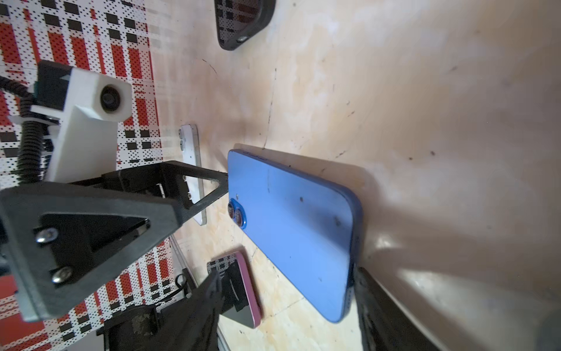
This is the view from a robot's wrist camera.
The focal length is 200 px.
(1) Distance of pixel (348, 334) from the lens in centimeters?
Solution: 11.6 cm
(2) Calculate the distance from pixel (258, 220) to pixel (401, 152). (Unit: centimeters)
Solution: 11.1 cm
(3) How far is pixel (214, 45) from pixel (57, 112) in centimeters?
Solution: 13.6 cm
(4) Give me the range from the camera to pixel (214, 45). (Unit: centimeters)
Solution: 20.1 cm
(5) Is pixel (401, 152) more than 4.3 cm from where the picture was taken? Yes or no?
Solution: yes
